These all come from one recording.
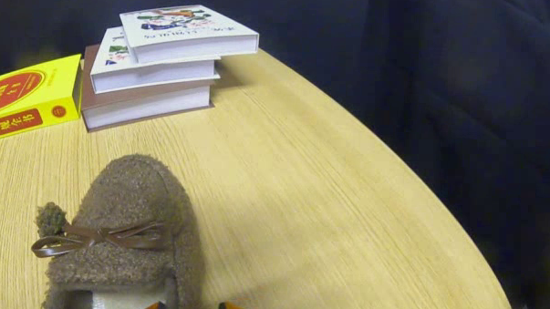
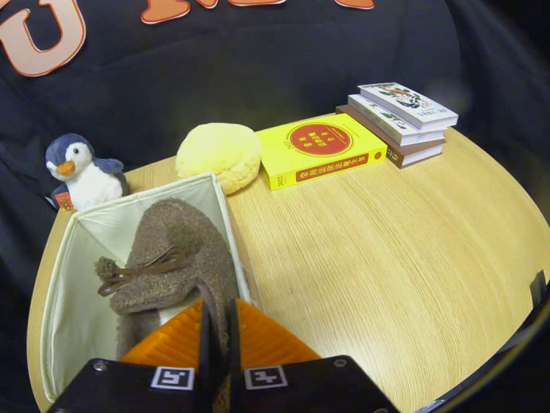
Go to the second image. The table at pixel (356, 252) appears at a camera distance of 34.8 cm.
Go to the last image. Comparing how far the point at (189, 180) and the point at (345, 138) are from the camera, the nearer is the point at (189, 180).
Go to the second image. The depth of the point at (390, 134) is 48.7 cm.
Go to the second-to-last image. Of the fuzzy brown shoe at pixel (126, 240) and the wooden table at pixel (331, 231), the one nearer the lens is the fuzzy brown shoe.
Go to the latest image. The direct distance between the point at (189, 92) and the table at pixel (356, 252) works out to 55.7 cm.
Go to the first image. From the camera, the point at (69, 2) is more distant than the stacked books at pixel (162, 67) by 9.7 cm.
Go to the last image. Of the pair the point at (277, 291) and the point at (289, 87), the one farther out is the point at (289, 87).
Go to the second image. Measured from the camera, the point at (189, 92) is 54.2 cm away.
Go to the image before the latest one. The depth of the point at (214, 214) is 23.6 cm.
